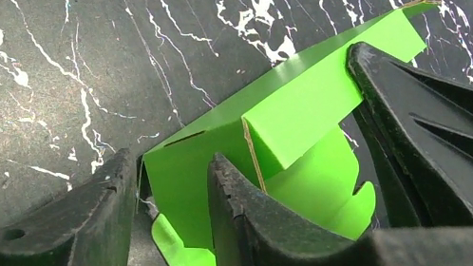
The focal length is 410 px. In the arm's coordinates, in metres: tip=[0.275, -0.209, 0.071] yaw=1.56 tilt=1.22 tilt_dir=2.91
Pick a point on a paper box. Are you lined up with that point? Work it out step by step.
Paper box: pixel (272, 127)
Going straight down, the gripper lands at: (109, 177)
Offset right in the picture ≈ 0.024 m
Offset up in the picture ≈ 0.009 m
Picture right, in the arm's axes = (cos(yaw), sin(yaw)) = (cos(1.56), sin(1.56)) = (0.011, 1.000)
Picture up, in the arm's axes = (-sin(yaw), cos(yaw)) = (-1.000, 0.011)
Move = offset right × picture right + offset up × picture up = 0.024 × (0.011, 1.000) + 0.009 × (-1.000, 0.011) = (-0.009, 0.024) m
Target = tip + move = (0.275, -0.209) + (-0.009, 0.024) = (0.266, -0.185) m
Distance to move = √((-0.009)² + 0.024²) = 0.026 m
Lined up (within 0.02 m)? 0.026 ≥ 0.02, so no
